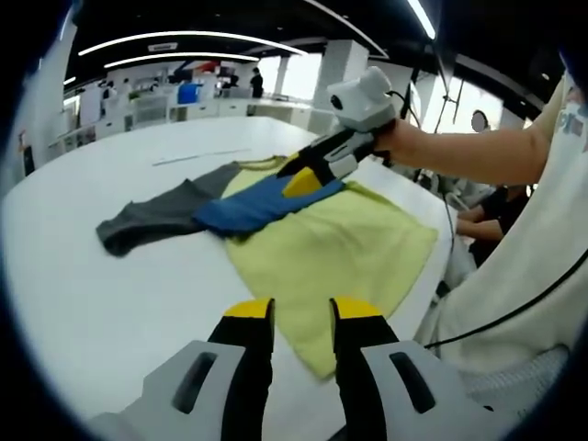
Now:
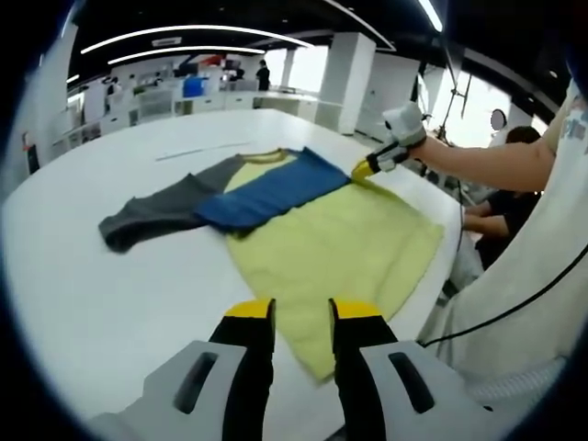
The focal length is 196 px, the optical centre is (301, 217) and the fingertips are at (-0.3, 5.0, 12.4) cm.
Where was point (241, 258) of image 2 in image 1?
[240, 262]
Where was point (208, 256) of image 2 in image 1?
[207, 261]
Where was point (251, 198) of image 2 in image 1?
[248, 204]
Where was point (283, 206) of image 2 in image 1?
[280, 211]
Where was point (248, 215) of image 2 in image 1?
[246, 220]
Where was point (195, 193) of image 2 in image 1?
[192, 198]
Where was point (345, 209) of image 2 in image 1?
[341, 215]
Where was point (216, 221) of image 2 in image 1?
[214, 226]
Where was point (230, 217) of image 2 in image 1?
[228, 222]
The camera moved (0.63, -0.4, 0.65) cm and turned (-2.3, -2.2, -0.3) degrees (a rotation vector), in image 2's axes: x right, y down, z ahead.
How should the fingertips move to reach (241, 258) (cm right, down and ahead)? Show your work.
Match in image 1: (240, 262)
Lens distortion: small
Without the rotation = (240, 262) rotated by (2.3, 2.2, 0.3) degrees = (248, 253)
Disparity in x = 248 − 241 = 7 px, too small to triangulate
Estimated depth ≈ 21.7 cm
Right of the camera ≈ -7.1 cm
Down from the camera ≈ 4.8 cm
From the fingertips = (right, down, depth) − fingertips = (-7.1, 4.8, 21.7) − (-0.3, 5.0, 12.4) = (-6.8, -0.2, 9.3) cm
Between the fingers? no
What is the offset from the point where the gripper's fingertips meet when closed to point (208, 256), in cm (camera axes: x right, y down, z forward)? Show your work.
Match in image 1: (207, 261)
Lens distortion: small
Without the rotation = (207, 261) rotated by (2.3, 2.2, 0.3) degrees = (217, 252)
Disparity in x = 217 − 208 = 9 px, too small to triangulate
Estimated depth ≈ 20.9 cm
Right of the camera ≈ -11.1 cm
Down from the camera ≈ 4.6 cm
From the fingertips = (right, down, depth) − fingertips = (-11.1, 4.6, 20.9) − (-0.3, 5.0, 12.4) = (-10.8, -0.4, 8.5) cm
Between the fingers? no
